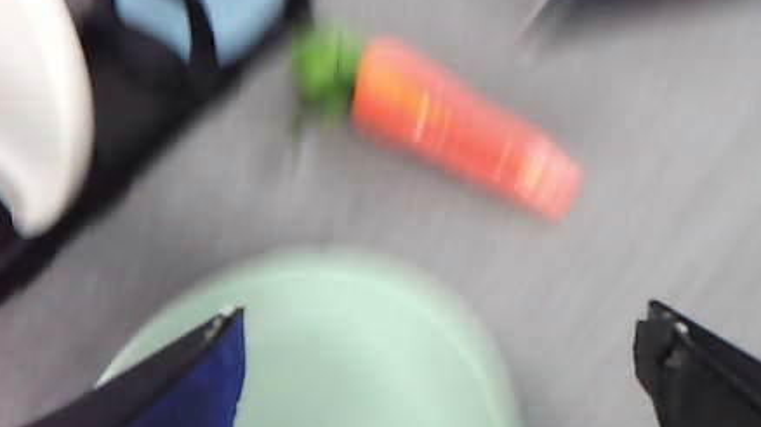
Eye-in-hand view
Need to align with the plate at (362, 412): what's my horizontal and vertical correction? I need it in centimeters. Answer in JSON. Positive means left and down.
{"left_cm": 3.9, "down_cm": 16.7}
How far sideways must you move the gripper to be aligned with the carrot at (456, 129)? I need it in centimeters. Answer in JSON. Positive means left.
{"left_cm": -0.7}
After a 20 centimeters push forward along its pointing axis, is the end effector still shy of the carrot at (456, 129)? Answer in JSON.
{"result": true}
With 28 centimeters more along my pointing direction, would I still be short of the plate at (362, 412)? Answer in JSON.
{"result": false}
